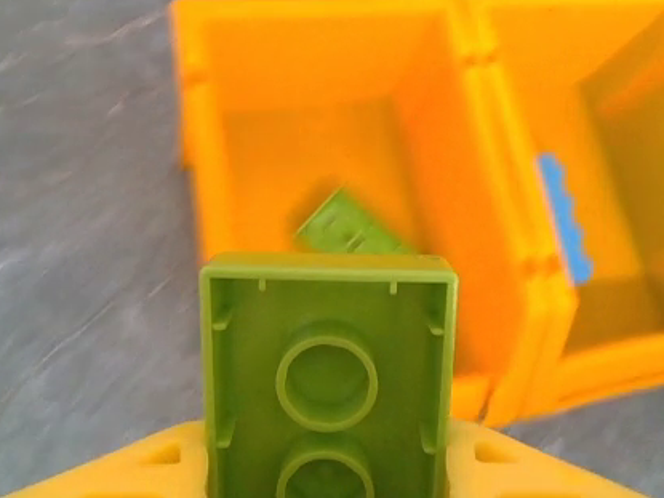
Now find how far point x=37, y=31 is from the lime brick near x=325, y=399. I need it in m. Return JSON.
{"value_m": 0.288}
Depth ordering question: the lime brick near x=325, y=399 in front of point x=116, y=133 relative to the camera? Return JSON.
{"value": true}
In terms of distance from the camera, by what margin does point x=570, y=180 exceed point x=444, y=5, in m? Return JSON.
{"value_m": 0.081}
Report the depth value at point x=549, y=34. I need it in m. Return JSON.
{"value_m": 0.297}
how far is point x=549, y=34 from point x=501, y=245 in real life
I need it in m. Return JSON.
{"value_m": 0.121}
